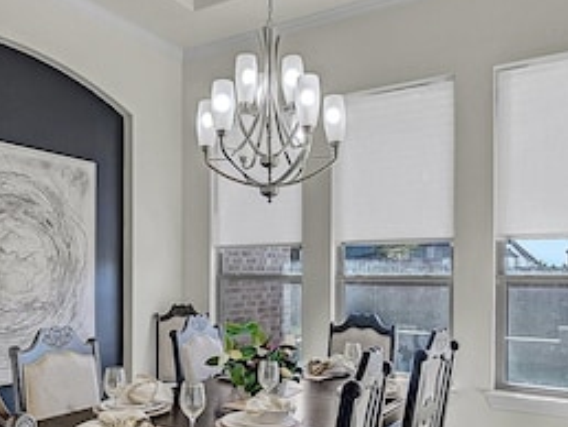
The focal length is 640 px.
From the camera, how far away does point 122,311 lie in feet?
15.7

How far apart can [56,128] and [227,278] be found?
178 centimetres

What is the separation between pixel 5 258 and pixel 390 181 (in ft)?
8.47

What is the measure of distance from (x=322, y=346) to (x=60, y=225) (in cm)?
201

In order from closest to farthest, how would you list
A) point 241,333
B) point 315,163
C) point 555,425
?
point 241,333 → point 555,425 → point 315,163

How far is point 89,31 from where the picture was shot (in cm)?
451

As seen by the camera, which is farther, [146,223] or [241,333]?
[146,223]

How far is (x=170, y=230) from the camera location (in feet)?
17.1

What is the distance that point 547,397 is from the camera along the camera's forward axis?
3.96 meters

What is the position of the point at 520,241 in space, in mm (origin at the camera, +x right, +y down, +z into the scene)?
(1395, 189, 4153)

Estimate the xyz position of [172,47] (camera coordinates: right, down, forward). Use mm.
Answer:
(-944, -1342, 5342)

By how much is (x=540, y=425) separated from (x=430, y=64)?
91.9 inches

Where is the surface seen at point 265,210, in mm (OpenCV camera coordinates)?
(-175, -10, 4990)

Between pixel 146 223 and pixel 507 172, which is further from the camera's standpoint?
pixel 146 223

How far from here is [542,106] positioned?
415 cm

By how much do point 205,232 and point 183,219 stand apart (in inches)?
10.5

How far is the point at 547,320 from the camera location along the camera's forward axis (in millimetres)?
4053

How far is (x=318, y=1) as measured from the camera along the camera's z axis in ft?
15.2

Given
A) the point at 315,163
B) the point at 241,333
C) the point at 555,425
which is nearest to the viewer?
the point at 241,333

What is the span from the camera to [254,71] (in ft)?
10.3

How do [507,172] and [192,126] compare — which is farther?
[192,126]

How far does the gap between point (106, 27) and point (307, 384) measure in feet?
9.72

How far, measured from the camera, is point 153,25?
16.2 ft
